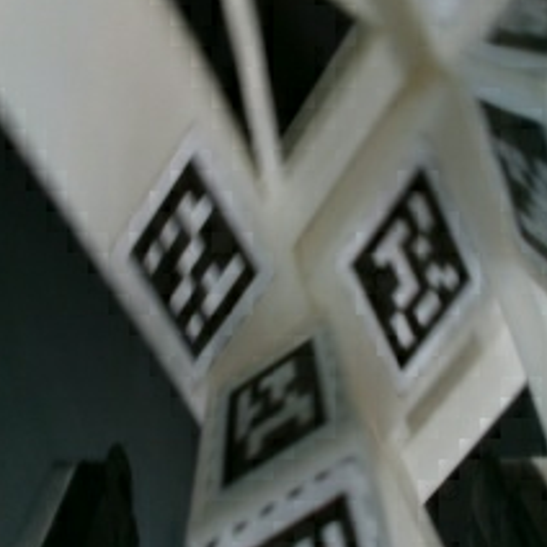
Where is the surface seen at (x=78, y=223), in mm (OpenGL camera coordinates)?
(-42, 6, -88)

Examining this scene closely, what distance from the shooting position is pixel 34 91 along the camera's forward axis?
0.269ft

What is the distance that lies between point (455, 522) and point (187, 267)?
19.9 cm

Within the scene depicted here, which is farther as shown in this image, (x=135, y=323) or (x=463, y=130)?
(x=135, y=323)

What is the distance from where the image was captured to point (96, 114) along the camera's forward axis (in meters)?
0.084

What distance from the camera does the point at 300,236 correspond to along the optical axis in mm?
100

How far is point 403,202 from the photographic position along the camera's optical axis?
0.091m

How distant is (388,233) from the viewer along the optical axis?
9.2 centimetres

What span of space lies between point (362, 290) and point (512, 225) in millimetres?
33

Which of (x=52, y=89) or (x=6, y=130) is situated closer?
(x=52, y=89)

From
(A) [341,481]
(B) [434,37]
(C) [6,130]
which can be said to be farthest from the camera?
(C) [6,130]

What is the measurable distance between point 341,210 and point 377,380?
0.026m

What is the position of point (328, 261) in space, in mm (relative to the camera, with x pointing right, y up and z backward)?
(13, 1, -93)

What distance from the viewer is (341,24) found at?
6.88 inches

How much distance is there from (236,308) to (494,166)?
0.059m

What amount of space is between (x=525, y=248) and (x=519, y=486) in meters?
0.033

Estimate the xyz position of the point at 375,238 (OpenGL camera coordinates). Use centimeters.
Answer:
(2.3, 0.4, -9.3)

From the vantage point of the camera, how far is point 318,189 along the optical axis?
0.098 metres

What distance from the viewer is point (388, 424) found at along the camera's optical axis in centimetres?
10.2

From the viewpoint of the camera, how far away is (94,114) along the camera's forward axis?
0.275 feet

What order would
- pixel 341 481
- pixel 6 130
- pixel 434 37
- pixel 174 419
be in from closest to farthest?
pixel 341 481 → pixel 434 37 → pixel 6 130 → pixel 174 419

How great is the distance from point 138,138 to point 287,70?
0.336ft
